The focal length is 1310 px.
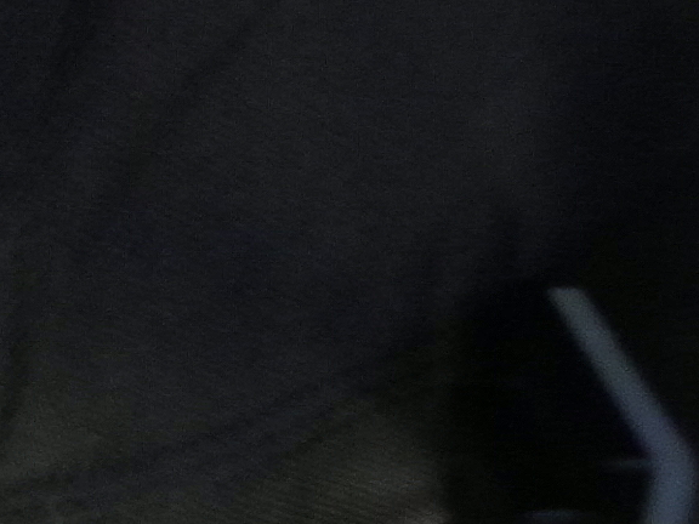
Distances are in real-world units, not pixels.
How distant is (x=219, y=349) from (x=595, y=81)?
49 millimetres

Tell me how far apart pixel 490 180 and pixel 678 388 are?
1.25 inches

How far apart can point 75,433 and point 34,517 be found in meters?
0.011

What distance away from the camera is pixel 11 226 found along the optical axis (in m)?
0.141

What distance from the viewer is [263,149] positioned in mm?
140

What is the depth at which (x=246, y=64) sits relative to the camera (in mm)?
139

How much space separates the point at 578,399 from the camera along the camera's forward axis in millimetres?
129

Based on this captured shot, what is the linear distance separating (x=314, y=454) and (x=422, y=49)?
4.5cm

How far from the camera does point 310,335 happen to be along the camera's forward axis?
0.478 ft

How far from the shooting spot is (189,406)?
5.73 inches

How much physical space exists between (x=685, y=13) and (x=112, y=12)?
59 mm

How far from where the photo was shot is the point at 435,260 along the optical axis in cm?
14.7

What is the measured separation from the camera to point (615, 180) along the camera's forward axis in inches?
5.86

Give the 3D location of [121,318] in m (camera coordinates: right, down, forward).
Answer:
(-0.025, 0.006, 0.143)

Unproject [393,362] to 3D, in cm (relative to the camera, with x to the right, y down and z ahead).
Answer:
(0.5, 1.1, 14.8)

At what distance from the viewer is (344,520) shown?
0.486 ft

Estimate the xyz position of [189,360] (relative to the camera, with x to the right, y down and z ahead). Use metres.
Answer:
(-0.018, 0.011, 0.145)

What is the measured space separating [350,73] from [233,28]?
13 millimetres
